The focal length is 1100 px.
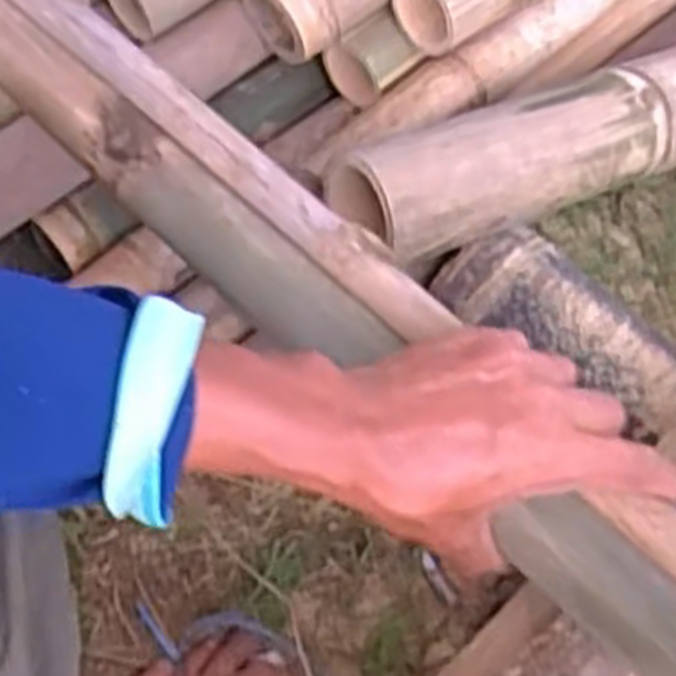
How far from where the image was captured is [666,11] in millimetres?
878

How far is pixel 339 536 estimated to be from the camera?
2.328ft

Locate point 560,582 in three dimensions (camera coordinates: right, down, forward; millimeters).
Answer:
(101, 110, 514)

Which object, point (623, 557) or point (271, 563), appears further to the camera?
point (271, 563)

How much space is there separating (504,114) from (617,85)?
0.09 m

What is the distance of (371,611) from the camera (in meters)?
0.69

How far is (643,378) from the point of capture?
67.8cm

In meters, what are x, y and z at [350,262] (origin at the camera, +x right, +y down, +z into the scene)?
(0.006, -0.038, 0.552)

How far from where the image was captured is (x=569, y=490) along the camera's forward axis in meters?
0.51

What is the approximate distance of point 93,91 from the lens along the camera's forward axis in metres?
0.61

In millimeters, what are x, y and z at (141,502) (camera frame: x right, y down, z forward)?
(-74, 62, 420)

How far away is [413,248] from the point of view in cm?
65.2

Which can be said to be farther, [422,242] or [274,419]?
[422,242]

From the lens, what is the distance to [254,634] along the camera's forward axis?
26.49 inches

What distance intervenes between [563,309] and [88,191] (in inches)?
12.89

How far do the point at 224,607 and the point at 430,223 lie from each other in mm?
268

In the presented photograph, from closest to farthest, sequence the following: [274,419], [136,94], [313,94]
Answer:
1. [274,419]
2. [136,94]
3. [313,94]

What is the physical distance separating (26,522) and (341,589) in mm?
222

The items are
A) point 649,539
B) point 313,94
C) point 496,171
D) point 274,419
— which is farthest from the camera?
point 313,94

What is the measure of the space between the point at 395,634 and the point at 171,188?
0.30 metres

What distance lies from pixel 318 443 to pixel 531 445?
0.09 meters

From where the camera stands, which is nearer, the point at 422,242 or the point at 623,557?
the point at 623,557

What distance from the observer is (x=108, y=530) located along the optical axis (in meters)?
0.71
